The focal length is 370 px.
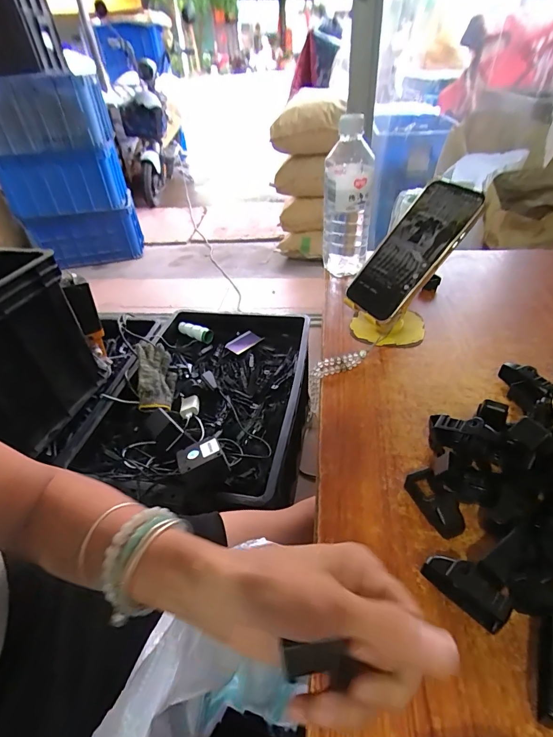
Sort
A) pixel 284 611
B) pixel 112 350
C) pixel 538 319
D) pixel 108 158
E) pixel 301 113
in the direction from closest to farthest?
pixel 284 611 → pixel 538 319 → pixel 112 350 → pixel 301 113 → pixel 108 158

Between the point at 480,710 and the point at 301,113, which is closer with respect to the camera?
the point at 480,710

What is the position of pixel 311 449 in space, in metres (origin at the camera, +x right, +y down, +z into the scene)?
(0.103, 0.237, 1.089)

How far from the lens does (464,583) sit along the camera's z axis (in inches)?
9.08

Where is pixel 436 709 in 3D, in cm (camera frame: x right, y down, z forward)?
(8.7, 18.6, 20.3)

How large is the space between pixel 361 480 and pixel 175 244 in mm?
2534

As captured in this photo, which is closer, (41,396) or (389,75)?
(41,396)

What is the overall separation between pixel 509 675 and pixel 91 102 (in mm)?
2457

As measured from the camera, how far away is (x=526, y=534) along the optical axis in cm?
25.0

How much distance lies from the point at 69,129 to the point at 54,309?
172.1 cm

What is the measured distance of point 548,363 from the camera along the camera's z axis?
418 mm

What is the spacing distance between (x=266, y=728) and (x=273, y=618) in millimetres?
453

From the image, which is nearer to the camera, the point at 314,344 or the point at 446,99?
the point at 314,344

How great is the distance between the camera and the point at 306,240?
82.49 inches

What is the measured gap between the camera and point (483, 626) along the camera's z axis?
233mm

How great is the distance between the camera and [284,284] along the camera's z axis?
185.8cm

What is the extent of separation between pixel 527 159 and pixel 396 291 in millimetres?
715

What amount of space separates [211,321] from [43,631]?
34.30 inches

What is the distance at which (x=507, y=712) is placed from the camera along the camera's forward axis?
201mm

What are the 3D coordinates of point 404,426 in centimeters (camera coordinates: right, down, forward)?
(12.2, 5.5, 35.6)

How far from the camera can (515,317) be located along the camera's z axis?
1.621ft

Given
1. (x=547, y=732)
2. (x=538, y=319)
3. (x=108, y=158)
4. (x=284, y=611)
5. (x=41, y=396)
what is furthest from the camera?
(x=108, y=158)

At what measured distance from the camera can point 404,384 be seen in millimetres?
401
